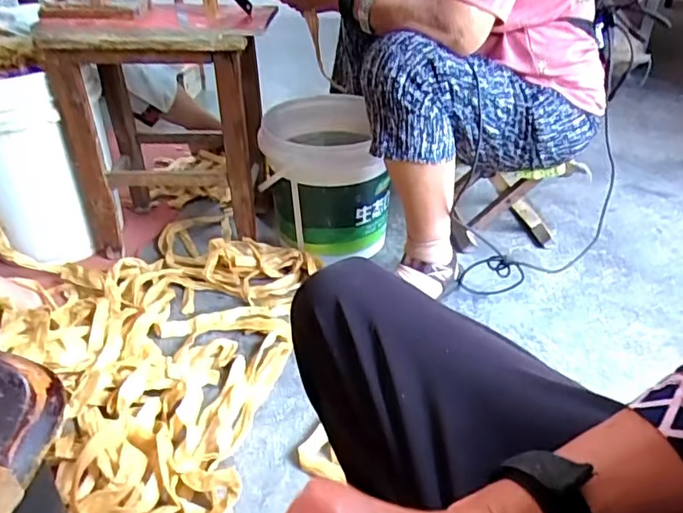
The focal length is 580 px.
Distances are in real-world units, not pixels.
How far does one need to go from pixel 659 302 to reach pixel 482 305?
33.2 cm

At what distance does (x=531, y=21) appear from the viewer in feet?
2.966

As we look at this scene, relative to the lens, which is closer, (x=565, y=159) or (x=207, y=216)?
(x=565, y=159)

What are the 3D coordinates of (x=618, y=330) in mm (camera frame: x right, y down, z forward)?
(477, 128, 995)

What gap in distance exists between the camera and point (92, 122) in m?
0.965

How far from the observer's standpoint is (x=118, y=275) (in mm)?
1032

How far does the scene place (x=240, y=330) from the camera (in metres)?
0.980

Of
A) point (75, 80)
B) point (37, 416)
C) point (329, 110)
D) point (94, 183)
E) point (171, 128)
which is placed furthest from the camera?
point (171, 128)

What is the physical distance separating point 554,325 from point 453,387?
69.4 centimetres

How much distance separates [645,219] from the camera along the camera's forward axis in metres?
1.302

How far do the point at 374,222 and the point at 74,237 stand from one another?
0.573 meters

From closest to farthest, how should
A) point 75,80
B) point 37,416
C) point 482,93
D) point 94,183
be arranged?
point 37,416 < point 482,93 < point 75,80 < point 94,183

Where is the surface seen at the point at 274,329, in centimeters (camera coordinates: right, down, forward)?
(-11.3, 12.2, 97.4)

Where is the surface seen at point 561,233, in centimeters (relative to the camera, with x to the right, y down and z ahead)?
(47.5, -5.0, 124.4)

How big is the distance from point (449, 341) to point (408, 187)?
0.517 metres

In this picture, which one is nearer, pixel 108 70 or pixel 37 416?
pixel 37 416

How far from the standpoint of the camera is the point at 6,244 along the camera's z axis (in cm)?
104.3

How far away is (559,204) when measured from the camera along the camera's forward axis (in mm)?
1368

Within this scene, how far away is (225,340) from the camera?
0.954m

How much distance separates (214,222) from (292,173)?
1.063 feet

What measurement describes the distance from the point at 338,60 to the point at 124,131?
533 millimetres

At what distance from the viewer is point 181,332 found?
3.222 feet
